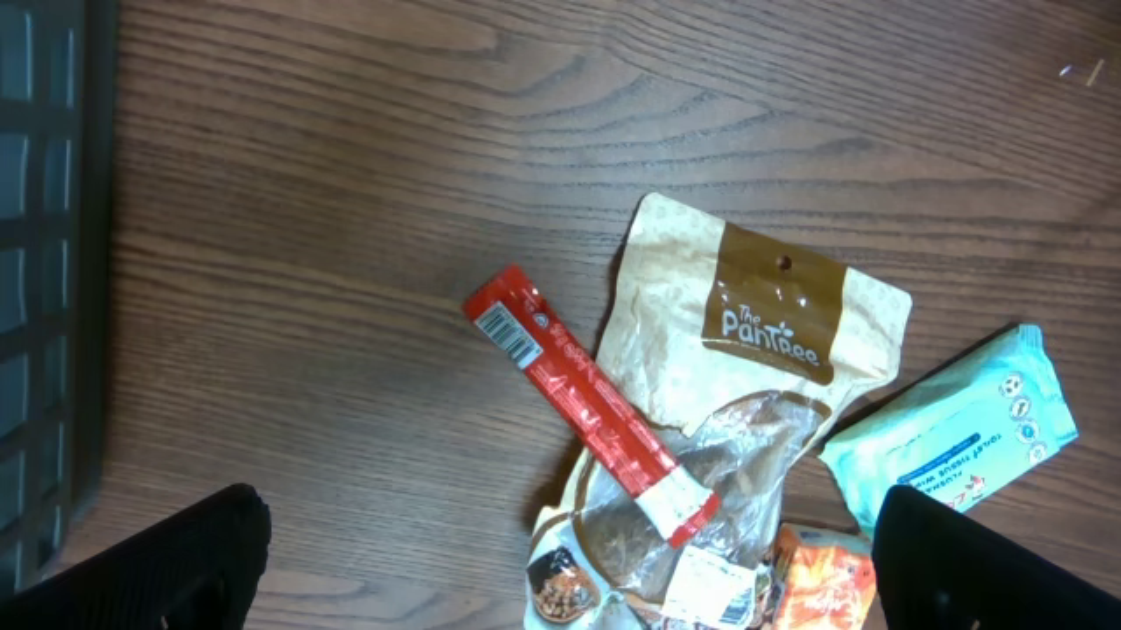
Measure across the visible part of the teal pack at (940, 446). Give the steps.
True span ≈ 12.6 cm
Edge pixels: (847, 501), (1056, 380)
Span in the image = √((1056 − 847)² + (501 − 380)²) = 241 px
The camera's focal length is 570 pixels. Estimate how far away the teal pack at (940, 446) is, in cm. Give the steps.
Distance from the camera = focal length × true span / span in the image = 570 × 12.6 / 241 = 29.8 cm
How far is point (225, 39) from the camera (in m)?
0.234
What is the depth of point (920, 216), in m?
0.287
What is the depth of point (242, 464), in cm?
27.7
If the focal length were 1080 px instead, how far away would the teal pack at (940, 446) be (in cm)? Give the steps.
Distance from the camera = focal length × true span / span in the image = 1080 × 12.6 / 241 = 56.5 cm
